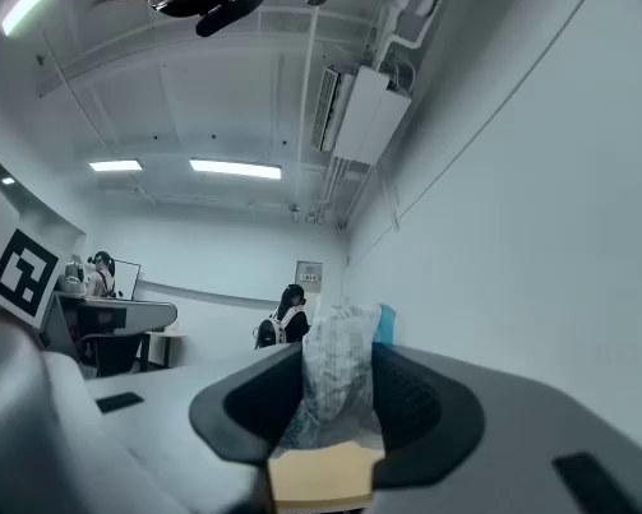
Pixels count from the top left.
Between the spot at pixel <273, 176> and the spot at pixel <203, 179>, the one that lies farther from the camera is the spot at pixel <203, 179>.
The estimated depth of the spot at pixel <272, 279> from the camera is 10.9 feet.
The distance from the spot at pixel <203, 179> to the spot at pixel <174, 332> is 8.5 feet.
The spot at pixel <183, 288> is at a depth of 10.0 feet.
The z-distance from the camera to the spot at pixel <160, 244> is 10.4 feet.
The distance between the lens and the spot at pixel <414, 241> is 5.0 feet.
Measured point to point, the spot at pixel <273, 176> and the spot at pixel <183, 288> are 8.4 feet apart.
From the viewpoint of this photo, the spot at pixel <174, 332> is 8.3 feet away.
